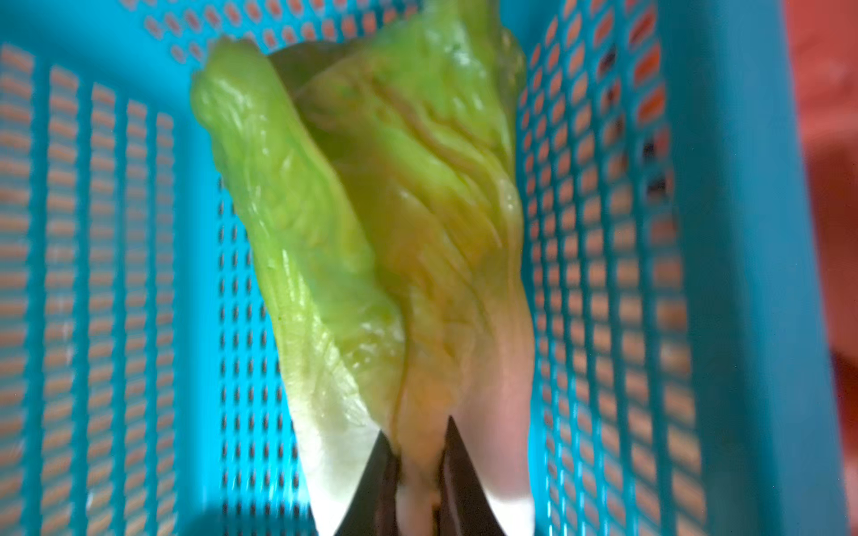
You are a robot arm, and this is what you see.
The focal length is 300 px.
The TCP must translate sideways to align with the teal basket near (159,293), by 15 centimetres left.
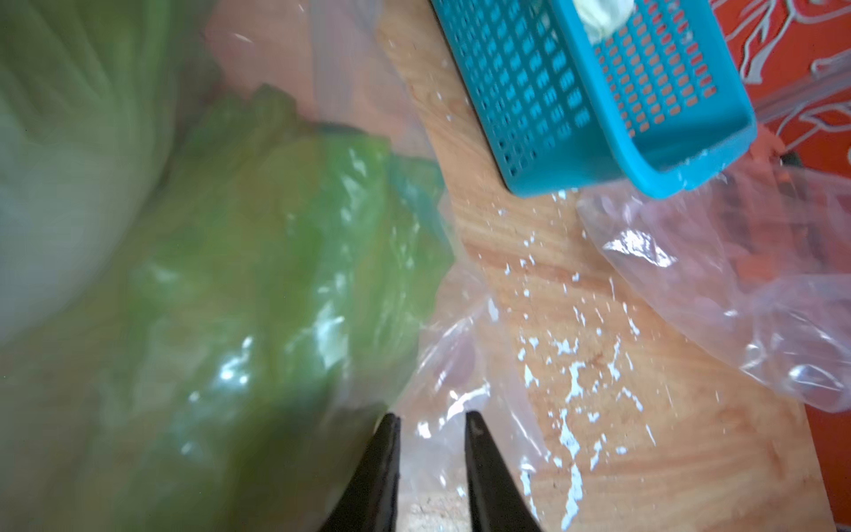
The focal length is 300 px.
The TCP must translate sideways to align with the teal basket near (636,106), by 22 centimetres right.
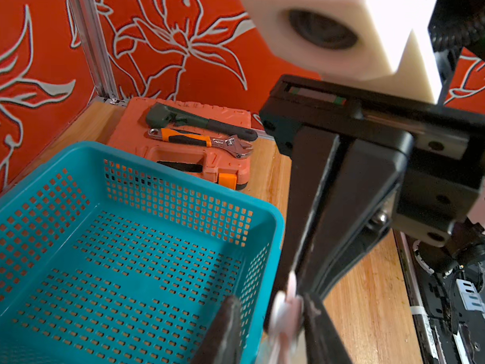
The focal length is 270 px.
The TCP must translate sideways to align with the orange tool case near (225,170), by 9 centimetres left.
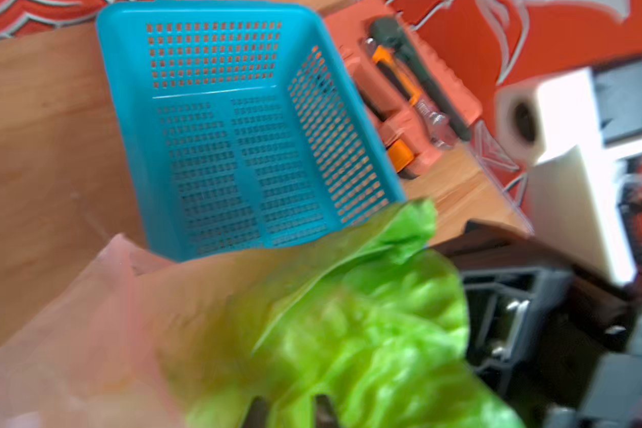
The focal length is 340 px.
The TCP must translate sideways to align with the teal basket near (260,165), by 4 centimetres left.
